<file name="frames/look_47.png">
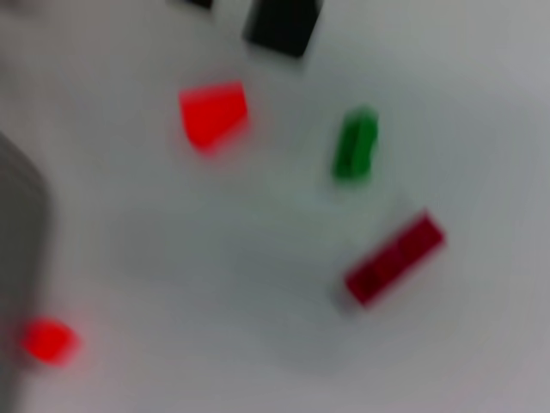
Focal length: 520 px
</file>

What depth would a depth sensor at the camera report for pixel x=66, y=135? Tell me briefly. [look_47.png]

Close to 26.4 centimetres.

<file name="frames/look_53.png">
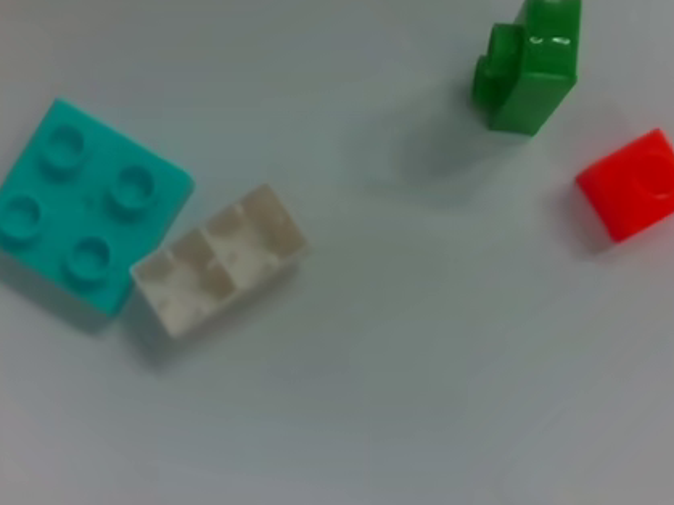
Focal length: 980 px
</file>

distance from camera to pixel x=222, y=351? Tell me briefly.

Roughly 19.0 centimetres.

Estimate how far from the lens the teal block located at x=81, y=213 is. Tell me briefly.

I'd say 18.3 centimetres.

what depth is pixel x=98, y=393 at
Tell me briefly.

The depth is 18.7 centimetres.

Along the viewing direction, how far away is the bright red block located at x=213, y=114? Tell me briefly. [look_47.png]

24.9 centimetres, roughly.

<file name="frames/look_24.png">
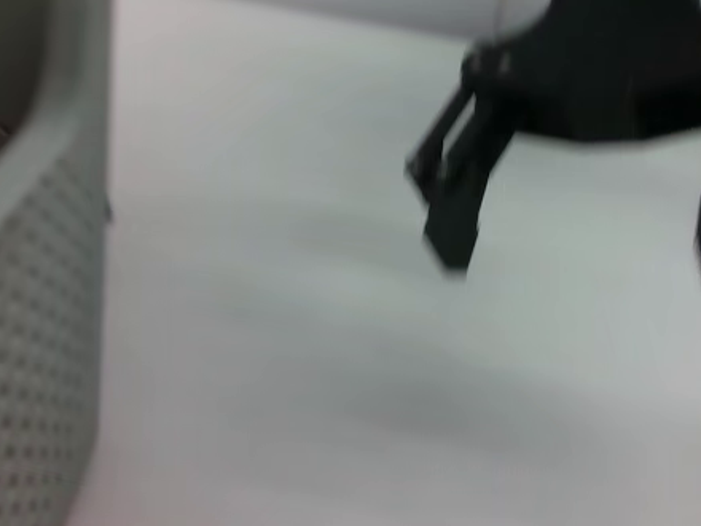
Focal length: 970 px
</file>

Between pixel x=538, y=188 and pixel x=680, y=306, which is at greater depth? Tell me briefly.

Pixel x=538, y=188.

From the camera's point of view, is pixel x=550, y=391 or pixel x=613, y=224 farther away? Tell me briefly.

Pixel x=613, y=224, I'd say.

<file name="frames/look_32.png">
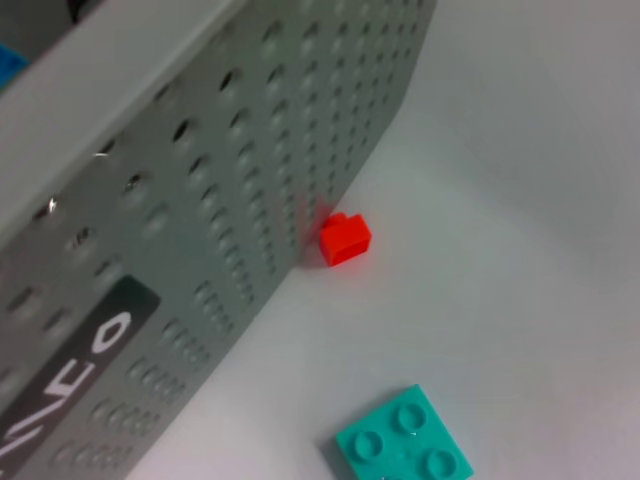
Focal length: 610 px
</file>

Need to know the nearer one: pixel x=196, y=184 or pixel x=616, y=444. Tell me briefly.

Pixel x=196, y=184.

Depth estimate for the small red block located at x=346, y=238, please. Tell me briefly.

It's 20.0 centimetres away.

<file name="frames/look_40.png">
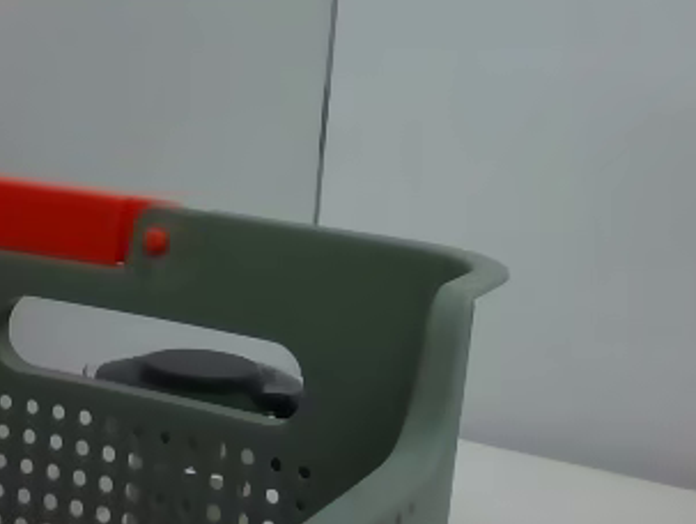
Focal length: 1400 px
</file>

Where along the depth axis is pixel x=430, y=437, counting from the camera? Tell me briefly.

Roughly 32.3 centimetres from the viewpoint.

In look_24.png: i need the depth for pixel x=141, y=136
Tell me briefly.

Approximately 53.6 centimetres.

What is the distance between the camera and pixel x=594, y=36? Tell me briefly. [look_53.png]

About 20.1 centimetres.

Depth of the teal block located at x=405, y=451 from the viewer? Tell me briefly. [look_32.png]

About 18.4 centimetres from the camera.

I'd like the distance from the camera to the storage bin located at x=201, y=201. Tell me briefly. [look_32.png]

10.4 centimetres.

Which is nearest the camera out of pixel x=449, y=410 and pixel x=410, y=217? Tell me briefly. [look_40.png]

Pretty sure it's pixel x=449, y=410.

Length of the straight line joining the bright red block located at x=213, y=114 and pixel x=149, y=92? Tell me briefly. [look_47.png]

approx 4.1 centimetres

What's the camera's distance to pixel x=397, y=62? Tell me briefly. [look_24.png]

It's 67.1 centimetres away.

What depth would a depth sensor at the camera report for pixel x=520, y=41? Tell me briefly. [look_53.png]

The camera is 17.1 centimetres from pixel x=520, y=41.

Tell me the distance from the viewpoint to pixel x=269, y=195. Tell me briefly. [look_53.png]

Maybe 18.2 centimetres.

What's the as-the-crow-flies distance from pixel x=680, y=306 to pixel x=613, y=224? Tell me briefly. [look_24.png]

Somewhere around 7.4 centimetres.

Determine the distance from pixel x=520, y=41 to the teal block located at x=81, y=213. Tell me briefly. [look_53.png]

Roughly 8.5 centimetres in a straight line.

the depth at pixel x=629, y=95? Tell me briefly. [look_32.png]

Looks like 23.5 centimetres.

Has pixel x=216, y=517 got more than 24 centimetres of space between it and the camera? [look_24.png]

Yes.

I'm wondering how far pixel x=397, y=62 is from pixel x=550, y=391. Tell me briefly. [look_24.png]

Roughly 33.6 centimetres in a straight line.

